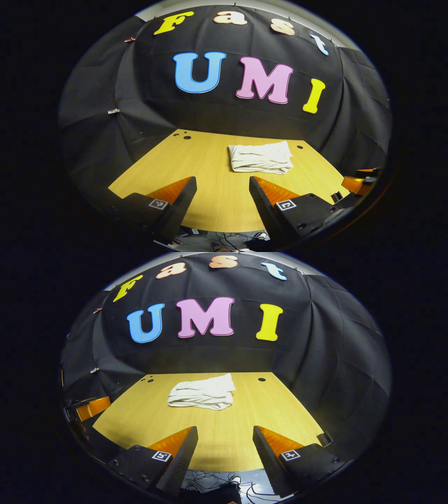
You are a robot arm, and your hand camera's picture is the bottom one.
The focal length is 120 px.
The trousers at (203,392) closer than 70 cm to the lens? Yes.
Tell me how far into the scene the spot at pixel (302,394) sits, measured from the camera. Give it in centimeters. 76.7 cm.
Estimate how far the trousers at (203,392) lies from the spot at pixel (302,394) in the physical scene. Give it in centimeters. 78.7 cm.
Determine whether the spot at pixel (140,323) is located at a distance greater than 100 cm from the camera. No.
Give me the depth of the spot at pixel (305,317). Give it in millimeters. 567 mm.
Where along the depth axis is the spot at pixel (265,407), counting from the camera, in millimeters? 499 mm.
